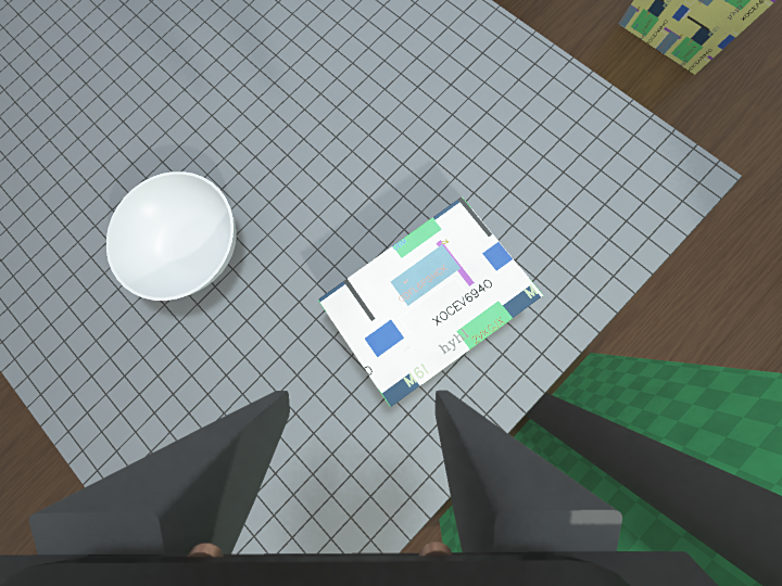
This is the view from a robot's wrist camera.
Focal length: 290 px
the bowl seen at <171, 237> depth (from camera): 35 cm.
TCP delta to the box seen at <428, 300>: Right by 5 cm, up by 0 cm and forward by 17 cm.
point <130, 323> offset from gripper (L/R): Left by 30 cm.
